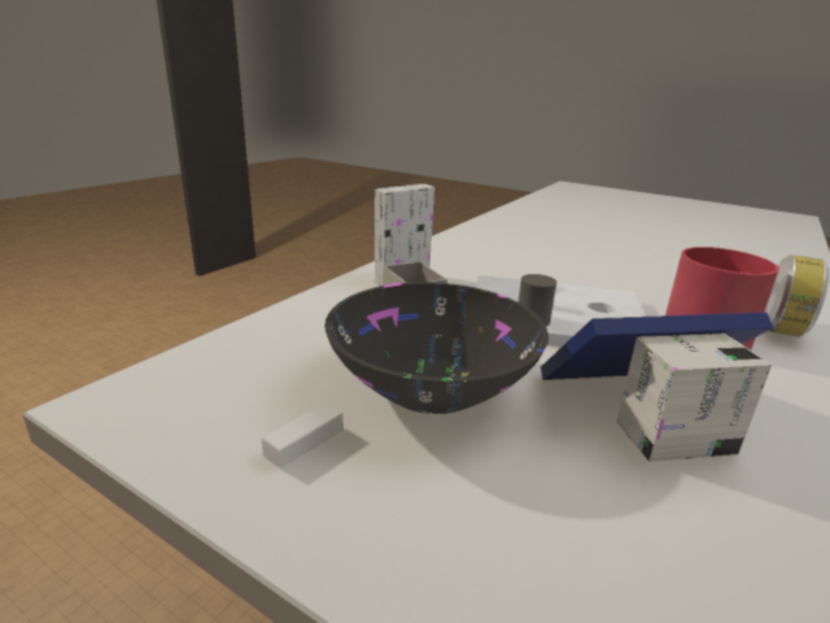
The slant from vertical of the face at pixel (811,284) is 36 degrees.
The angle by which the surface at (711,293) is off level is 90 degrees.
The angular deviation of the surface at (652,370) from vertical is 0 degrees.
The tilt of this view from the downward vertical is 66 degrees.
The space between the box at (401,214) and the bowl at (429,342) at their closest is 13 cm.
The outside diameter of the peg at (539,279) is 4 cm.
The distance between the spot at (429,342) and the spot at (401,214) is 20 cm.
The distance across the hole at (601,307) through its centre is 3 cm.
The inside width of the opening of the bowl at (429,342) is 17 cm.
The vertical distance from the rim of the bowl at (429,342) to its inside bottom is 6 cm.
